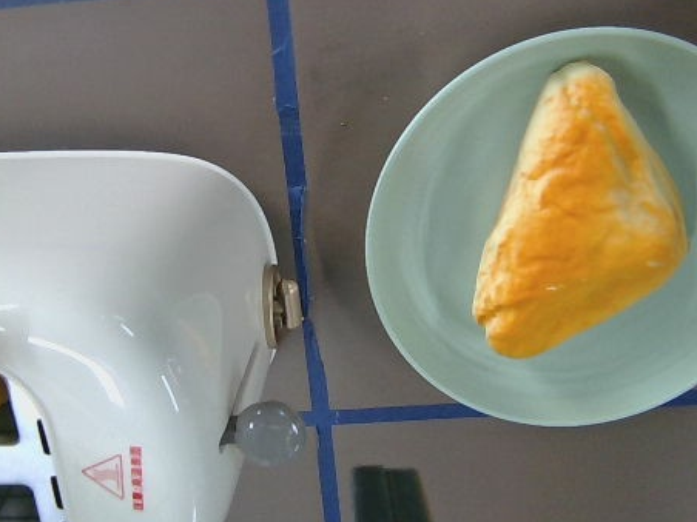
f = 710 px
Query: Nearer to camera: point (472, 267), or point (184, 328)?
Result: point (184, 328)
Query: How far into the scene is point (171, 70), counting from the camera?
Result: ~33.4 cm
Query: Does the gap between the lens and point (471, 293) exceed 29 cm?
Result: yes
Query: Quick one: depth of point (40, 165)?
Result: ~32.4 cm
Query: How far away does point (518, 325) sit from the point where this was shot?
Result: ~33.8 cm
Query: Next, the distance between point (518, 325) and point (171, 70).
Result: ~20.3 cm
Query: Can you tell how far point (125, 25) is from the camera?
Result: ~32.6 cm
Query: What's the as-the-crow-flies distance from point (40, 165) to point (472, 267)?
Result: ~21.4 cm
